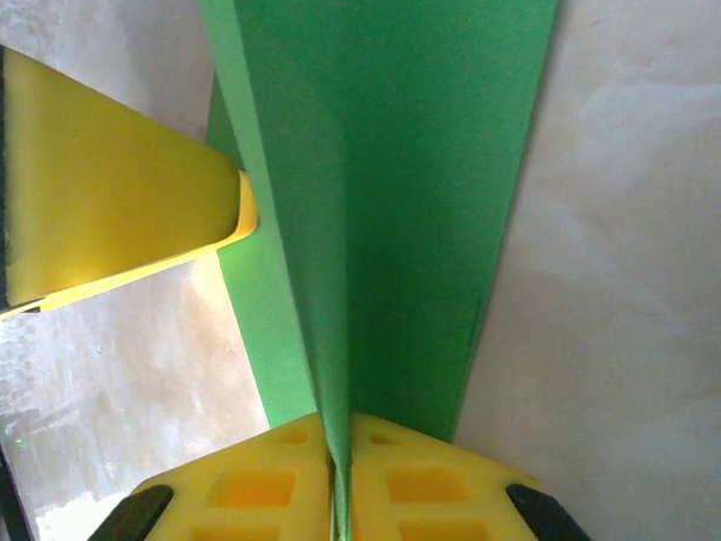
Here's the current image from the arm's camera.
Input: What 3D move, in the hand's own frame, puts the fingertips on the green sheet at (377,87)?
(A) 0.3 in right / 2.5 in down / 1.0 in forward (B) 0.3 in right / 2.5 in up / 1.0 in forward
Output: (B)
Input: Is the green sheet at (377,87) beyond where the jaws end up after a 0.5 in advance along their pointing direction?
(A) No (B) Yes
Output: (B)
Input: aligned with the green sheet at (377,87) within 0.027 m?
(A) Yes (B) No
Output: (B)
